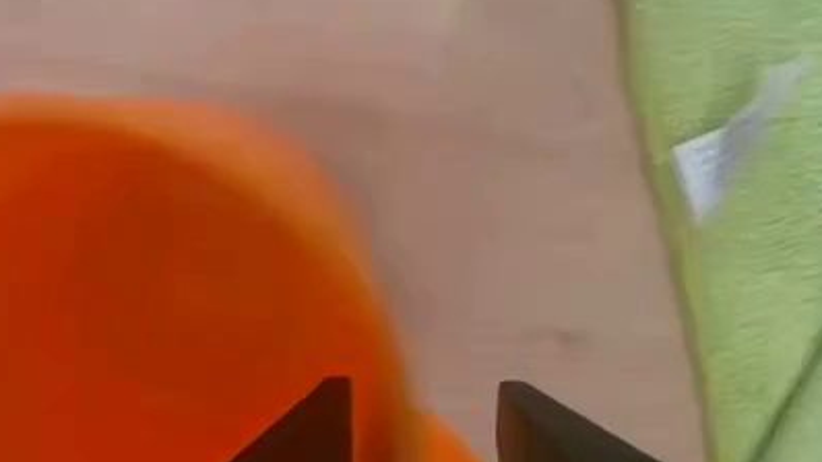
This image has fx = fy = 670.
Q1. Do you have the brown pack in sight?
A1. no

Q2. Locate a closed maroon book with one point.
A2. There isn't a closed maroon book in this view.

